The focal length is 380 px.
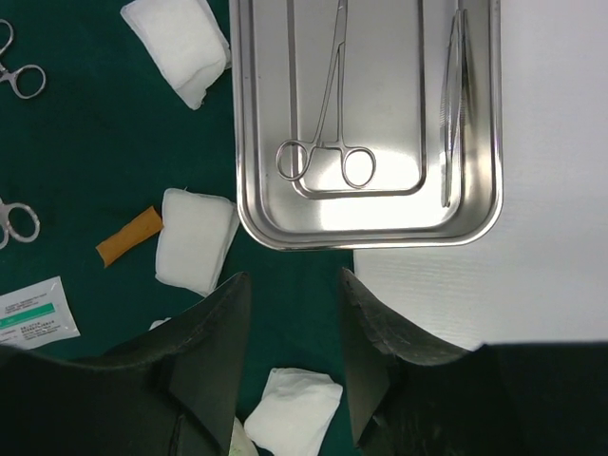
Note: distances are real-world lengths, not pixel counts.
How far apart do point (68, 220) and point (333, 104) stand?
21.8 cm

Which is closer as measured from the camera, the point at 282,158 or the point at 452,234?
the point at 452,234

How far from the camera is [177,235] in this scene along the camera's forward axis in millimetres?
267

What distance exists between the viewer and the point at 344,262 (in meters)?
0.27

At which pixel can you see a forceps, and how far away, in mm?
[328,142], 262 mm

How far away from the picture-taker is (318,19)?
0.847 feet

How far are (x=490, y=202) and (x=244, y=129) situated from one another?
0.500ft

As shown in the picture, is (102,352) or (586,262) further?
(102,352)

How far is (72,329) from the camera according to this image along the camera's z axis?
0.950 ft

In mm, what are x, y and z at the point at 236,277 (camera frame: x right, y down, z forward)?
(-25, 17, 136)

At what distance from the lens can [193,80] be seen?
26.2 cm

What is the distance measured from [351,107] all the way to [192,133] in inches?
4.56

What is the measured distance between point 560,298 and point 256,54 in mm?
272

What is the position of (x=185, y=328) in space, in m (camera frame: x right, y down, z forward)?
(-0.029, 0.023, 0.089)

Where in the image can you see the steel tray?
[370,236]

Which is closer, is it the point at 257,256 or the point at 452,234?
the point at 452,234

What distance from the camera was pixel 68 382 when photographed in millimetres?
41

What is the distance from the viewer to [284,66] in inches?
10.29

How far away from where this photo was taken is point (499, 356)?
0.03 metres
